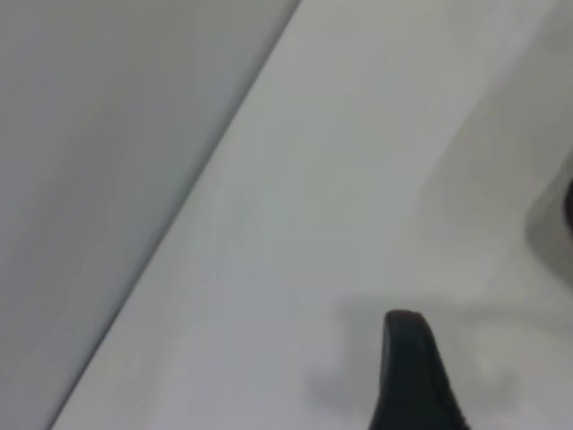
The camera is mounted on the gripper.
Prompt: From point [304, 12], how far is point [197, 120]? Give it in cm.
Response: 14.9 cm

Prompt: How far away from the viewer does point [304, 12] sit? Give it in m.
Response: 0.595 m

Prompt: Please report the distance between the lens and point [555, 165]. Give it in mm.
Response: 510 mm

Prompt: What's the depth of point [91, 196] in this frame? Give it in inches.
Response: 20.0 in

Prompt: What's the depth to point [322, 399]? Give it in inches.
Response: 21.2 in

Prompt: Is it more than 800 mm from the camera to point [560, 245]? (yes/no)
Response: No

